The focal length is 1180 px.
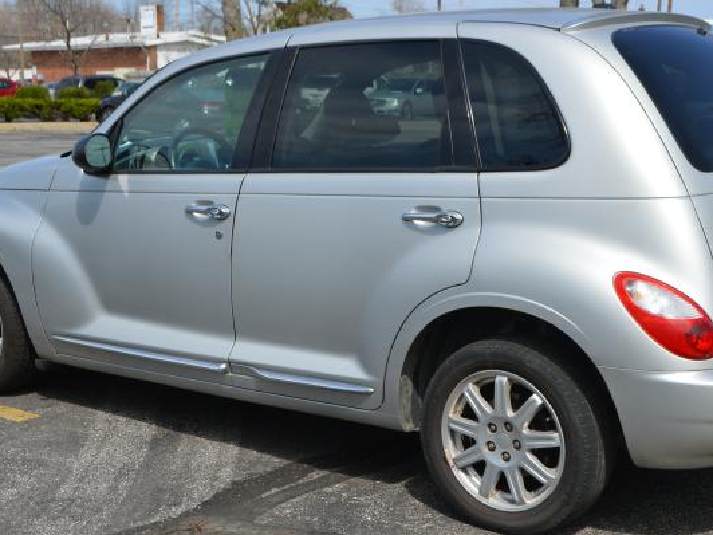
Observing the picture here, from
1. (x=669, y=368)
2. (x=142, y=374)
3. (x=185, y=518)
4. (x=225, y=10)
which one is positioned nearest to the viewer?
(x=669, y=368)

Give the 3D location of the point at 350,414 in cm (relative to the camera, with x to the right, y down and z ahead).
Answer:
(-2, 57, 458)

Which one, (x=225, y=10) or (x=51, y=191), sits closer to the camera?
(x=51, y=191)

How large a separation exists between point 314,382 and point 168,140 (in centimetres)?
137

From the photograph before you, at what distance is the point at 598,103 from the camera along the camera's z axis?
395cm

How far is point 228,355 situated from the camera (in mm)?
4883

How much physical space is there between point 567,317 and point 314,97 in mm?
1530

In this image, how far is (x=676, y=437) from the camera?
3720mm

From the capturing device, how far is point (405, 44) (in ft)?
14.9

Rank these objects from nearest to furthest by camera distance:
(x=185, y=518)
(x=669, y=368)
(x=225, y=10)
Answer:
1. (x=669, y=368)
2. (x=185, y=518)
3. (x=225, y=10)

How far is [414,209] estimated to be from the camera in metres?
4.27

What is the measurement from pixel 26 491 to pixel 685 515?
2555mm

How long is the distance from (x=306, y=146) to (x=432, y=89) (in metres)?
0.62

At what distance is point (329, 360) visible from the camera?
15.0 feet

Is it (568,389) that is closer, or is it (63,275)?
(568,389)

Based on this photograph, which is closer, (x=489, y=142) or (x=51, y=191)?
(x=489, y=142)

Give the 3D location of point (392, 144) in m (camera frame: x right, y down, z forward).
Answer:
(0.13, -0.46, 4.43)

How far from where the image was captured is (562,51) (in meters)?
4.09

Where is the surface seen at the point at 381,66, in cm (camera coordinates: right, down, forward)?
(10, -78, 458)

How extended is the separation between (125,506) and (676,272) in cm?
225

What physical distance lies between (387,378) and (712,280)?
50.4 inches

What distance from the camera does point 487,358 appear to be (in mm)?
4026

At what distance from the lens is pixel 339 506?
14.6 feet
